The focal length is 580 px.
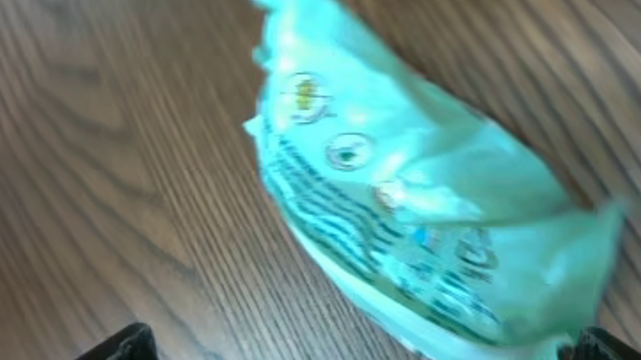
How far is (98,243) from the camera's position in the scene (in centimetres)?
24.1

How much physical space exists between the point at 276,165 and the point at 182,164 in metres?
0.085

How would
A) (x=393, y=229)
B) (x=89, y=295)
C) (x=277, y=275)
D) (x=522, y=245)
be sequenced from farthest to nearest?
(x=89, y=295) → (x=277, y=275) → (x=393, y=229) → (x=522, y=245)

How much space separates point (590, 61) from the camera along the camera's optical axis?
165 mm

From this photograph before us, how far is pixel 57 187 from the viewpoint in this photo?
0.253 m

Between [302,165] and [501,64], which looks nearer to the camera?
[302,165]

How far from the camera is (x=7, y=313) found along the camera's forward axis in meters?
0.261

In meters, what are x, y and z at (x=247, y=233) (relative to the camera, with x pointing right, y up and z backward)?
(-0.026, -0.019, -0.212)

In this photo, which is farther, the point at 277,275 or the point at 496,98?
the point at 277,275

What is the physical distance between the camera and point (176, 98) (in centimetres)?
22.8

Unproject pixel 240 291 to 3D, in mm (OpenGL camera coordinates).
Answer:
(-28, -40, -212)

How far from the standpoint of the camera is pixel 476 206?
0.462 ft

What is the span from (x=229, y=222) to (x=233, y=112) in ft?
0.134

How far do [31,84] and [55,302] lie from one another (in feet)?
0.317

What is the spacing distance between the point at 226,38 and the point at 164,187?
0.063 m

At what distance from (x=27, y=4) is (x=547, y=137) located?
0.771 feet

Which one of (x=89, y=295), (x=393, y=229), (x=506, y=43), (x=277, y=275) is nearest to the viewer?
(x=393, y=229)

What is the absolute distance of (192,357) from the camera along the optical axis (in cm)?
21.9

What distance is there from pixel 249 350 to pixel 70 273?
8.9cm

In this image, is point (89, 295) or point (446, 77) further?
point (89, 295)

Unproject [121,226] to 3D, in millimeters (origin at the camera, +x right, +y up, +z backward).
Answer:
(-79, -18, -237)

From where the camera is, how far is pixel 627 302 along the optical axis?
15.8cm

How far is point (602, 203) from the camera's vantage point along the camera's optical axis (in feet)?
0.532
